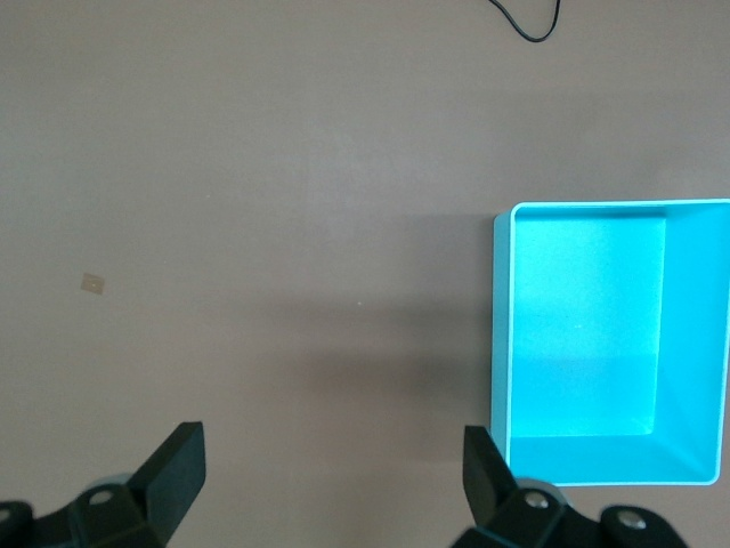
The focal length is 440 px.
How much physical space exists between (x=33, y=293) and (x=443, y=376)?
1.834ft

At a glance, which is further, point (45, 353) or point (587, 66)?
point (45, 353)

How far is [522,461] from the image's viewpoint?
0.540m

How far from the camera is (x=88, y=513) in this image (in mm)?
100

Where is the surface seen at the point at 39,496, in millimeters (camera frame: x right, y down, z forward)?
(-461, 309, 615)

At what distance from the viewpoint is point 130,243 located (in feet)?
1.893

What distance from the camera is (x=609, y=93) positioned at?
0.549m

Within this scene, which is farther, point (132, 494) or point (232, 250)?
point (232, 250)

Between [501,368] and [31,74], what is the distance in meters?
0.694

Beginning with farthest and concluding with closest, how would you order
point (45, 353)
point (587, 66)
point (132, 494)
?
point (45, 353) → point (587, 66) → point (132, 494)

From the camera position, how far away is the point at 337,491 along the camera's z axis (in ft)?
1.994

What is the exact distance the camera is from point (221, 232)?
1.883ft

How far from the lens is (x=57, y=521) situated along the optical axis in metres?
0.105

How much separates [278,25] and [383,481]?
2.008 ft

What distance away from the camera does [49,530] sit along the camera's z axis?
101 mm

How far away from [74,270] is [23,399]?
197mm

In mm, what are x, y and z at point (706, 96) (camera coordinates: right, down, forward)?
(424, -224, 548)

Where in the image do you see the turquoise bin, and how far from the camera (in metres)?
[502, 341], 0.523 metres
